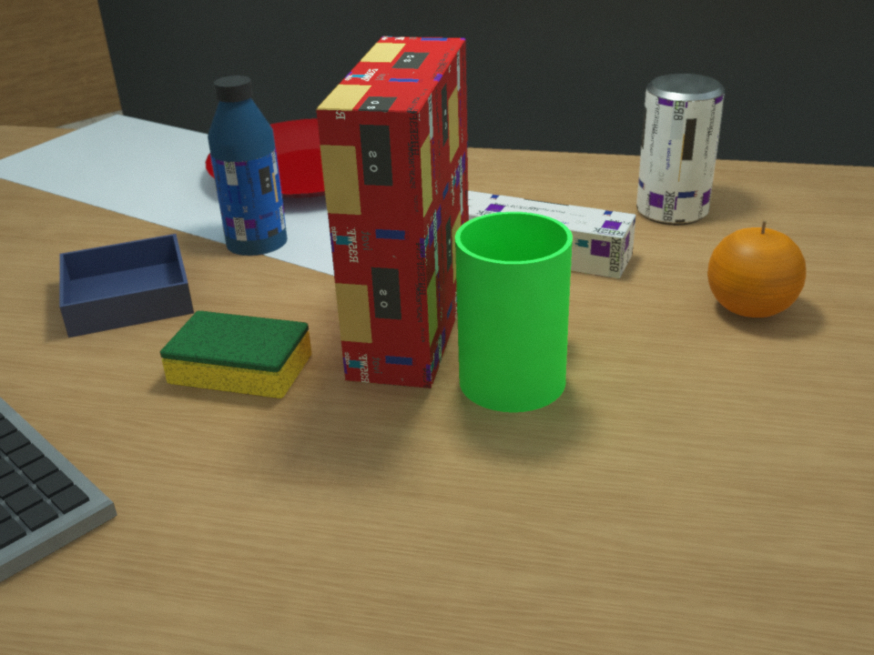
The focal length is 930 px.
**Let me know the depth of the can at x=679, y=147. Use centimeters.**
80.7

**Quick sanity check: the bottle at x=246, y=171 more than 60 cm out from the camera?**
yep

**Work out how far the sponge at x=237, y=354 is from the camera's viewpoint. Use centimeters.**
64.2

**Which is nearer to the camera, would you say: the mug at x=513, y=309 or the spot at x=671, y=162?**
mug at x=513, y=309

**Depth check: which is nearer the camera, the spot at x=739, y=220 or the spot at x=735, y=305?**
spot at x=735, y=305

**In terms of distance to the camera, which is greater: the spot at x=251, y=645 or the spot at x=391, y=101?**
spot at x=391, y=101

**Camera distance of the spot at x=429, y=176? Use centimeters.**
58.5

